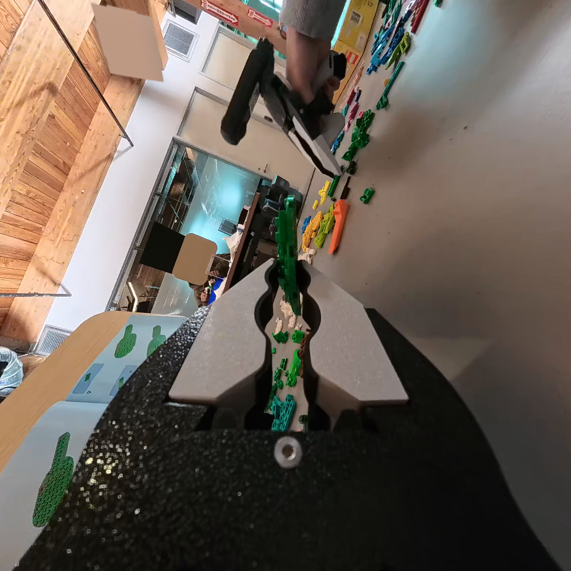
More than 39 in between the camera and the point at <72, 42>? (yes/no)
yes
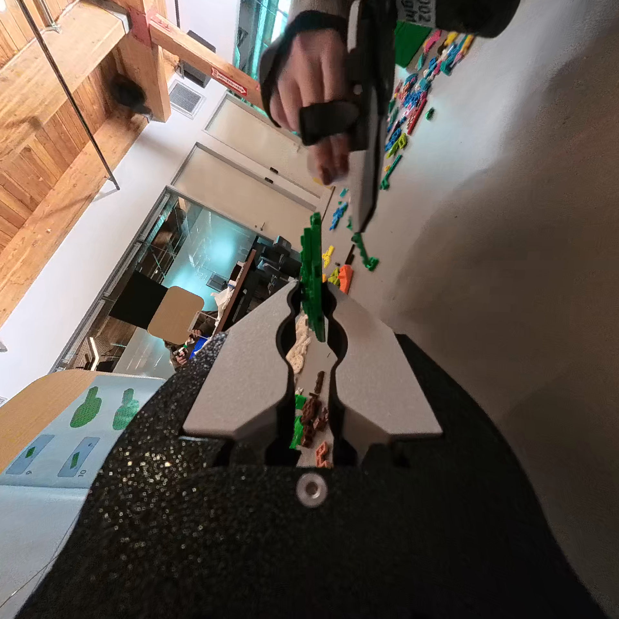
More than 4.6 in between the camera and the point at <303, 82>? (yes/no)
yes
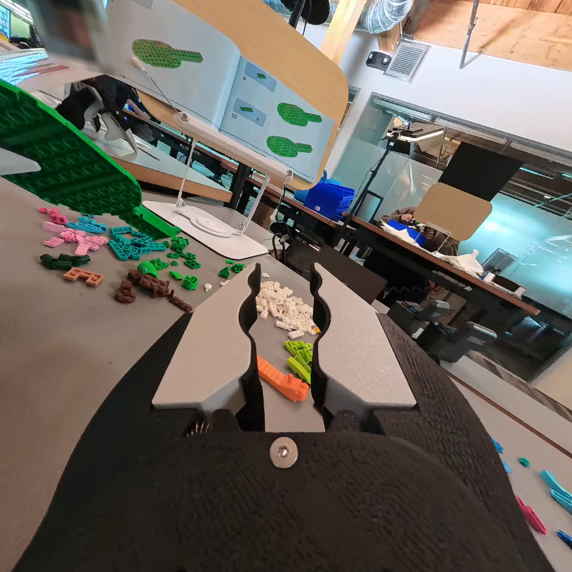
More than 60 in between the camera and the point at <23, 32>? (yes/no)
yes
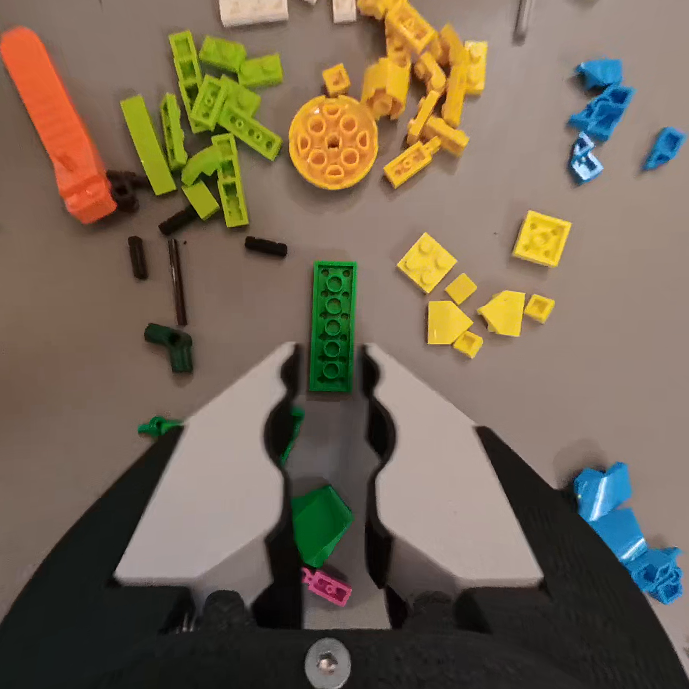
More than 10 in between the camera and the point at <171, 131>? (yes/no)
no
